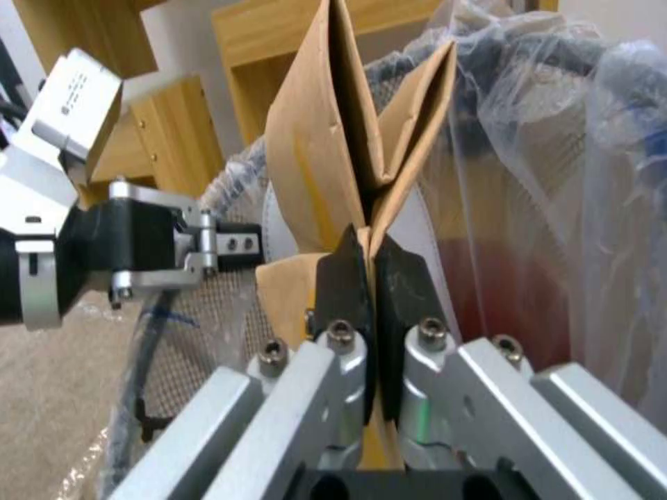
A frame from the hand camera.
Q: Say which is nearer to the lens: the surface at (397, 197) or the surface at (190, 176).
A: the surface at (397, 197)
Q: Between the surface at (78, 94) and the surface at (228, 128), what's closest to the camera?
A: the surface at (78, 94)
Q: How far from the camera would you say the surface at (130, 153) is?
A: ~79.4 cm
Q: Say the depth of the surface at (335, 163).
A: ~13.3 cm
